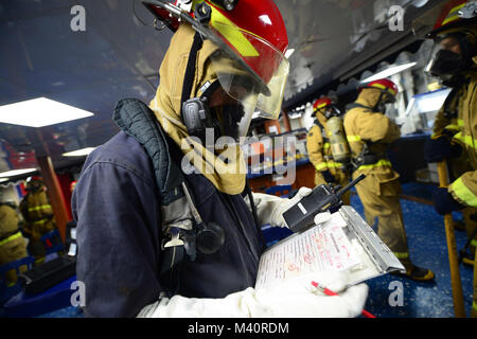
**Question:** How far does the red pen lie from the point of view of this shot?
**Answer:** about 0.393 m

